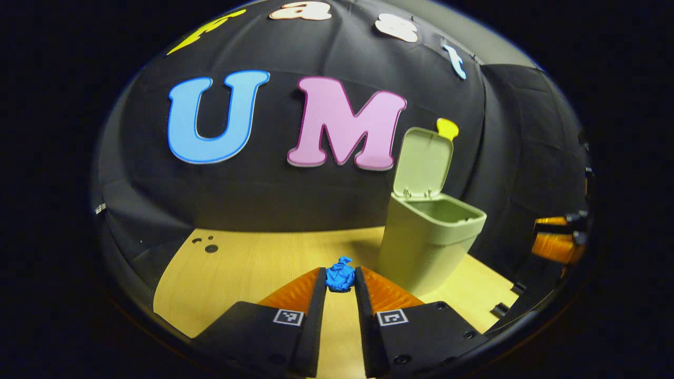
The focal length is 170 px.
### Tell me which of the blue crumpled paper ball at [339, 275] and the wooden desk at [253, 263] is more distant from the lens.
The wooden desk, by depth.

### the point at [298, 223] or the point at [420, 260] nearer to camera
The closer one is the point at [420, 260].

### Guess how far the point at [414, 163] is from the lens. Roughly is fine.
The depth is 39 centimeters.

